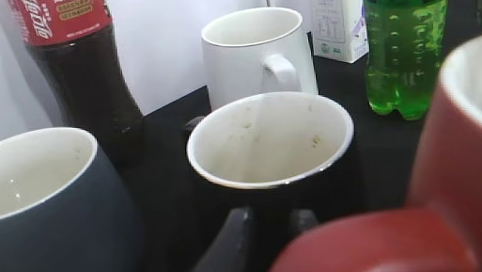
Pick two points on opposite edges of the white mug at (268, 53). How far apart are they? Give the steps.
Real size ≈ 7.8 cm
Opposite edges: (205, 63), (308, 47)
Size in the image = √((308 − 205)² + (63 − 47)²) = 104 px
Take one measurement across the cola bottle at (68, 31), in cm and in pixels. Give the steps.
Real size ≈ 5.8 cm
Opposite edges: (27, 46), (111, 17)
Size in the image = √((111 − 27)² + (46 − 17)²) = 89 px
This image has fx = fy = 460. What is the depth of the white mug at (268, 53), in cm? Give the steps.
Depth = focal length × real size / size in the image = 460 × 7.8 / 104 = 34.5 cm
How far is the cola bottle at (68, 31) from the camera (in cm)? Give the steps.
Depth = focal length × real size / size in the image = 460 × 5.8 / 89 = 30.0 cm
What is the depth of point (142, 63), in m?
0.419
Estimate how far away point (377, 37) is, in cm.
33.5
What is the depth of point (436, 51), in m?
0.324
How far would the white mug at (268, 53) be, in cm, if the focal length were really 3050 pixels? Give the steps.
Depth = focal length × real size / size in the image = 3050 × 7.8 / 104 = 228.8 cm
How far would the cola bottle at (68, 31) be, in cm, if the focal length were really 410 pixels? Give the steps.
Depth = focal length × real size / size in the image = 410 × 5.8 / 89 = 26.7 cm
